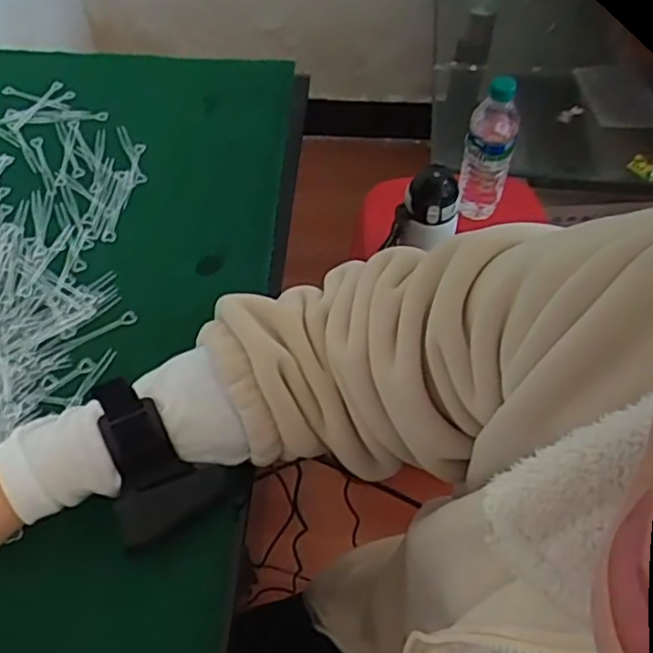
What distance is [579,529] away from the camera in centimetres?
19.4

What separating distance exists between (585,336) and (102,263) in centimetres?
41.9

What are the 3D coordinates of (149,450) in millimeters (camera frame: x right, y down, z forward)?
(-107, 75, 399)

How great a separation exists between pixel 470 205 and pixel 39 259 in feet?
2.03

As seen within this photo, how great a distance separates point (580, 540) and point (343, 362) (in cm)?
21.2

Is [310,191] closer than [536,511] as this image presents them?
No

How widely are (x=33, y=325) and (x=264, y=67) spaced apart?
367 mm

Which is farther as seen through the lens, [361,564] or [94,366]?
[361,564]

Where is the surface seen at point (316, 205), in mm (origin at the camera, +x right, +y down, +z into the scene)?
(-25, -317, 1731)

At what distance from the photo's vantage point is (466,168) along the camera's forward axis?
91.3cm

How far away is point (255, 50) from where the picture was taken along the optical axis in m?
1.80

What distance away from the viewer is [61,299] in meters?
0.53

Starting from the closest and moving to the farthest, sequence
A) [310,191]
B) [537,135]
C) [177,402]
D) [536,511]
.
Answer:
1. [536,511]
2. [177,402]
3. [537,135]
4. [310,191]

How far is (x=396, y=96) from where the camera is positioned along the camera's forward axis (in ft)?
5.38

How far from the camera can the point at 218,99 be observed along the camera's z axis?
68.8cm

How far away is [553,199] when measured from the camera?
4.304 feet

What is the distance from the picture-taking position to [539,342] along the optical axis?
11.51 inches

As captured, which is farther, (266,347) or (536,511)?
(266,347)

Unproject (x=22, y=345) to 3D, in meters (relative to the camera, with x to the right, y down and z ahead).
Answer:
(-0.231, 0.014, 0.501)

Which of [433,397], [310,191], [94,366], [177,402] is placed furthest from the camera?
[310,191]

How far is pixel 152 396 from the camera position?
0.41 m

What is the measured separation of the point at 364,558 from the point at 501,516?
17.33 inches

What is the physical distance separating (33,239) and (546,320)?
1.465 feet
